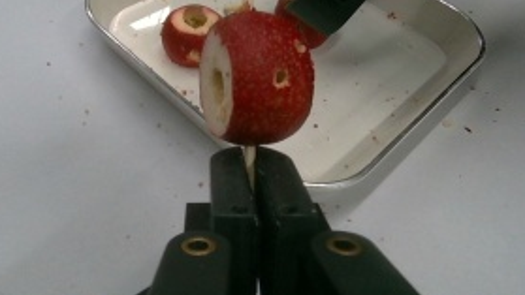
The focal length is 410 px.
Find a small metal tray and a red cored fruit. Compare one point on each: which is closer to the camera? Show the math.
Small metal tray: at (397, 62), depth: about 20.2 cm
Red cored fruit: at (256, 66), depth: about 7.2 cm
Comparison: 7.2 < 20.2
Closer: red cored fruit
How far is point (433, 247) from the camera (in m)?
0.149
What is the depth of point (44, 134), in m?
0.163
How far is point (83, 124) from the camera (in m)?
0.168
